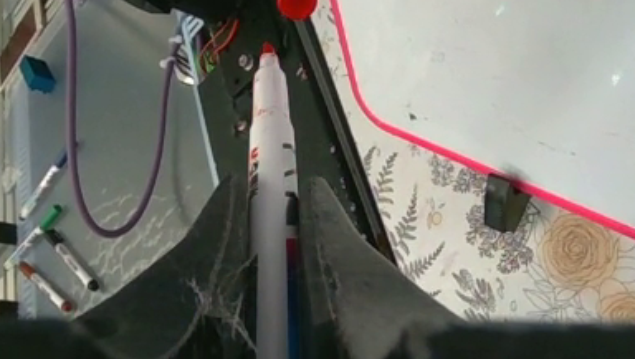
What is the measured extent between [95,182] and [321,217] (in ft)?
2.31

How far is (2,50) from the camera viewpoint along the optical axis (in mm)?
1108

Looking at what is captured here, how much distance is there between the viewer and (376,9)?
0.40 m

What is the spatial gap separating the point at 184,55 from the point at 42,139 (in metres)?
0.31

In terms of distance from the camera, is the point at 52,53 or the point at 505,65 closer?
the point at 505,65

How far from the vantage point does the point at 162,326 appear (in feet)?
0.24

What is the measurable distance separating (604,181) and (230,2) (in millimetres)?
387

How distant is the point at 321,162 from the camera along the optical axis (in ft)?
1.73

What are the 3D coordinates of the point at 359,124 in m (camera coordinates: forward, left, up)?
(0.509, -0.029, 0.039)

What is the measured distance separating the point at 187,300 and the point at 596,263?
1.086 ft

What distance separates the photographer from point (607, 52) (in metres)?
0.29

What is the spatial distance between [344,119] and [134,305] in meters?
0.45

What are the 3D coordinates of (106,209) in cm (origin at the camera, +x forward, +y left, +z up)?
(74.3, 22.1, -3.0)

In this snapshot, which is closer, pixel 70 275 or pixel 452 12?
pixel 452 12

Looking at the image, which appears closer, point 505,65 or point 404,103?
point 505,65

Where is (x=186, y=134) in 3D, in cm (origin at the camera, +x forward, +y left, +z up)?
(66.3, 12.3, 4.2)

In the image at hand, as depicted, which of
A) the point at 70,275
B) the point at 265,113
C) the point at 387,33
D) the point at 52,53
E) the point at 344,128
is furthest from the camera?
the point at 52,53

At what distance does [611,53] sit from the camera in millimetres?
288

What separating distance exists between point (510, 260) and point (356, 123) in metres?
0.16

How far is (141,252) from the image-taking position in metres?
0.68

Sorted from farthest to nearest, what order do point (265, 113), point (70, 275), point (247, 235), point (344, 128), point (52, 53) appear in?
1. point (52, 53)
2. point (70, 275)
3. point (344, 128)
4. point (265, 113)
5. point (247, 235)

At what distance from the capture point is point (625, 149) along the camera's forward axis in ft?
1.01

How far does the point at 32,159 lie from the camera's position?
2.972ft
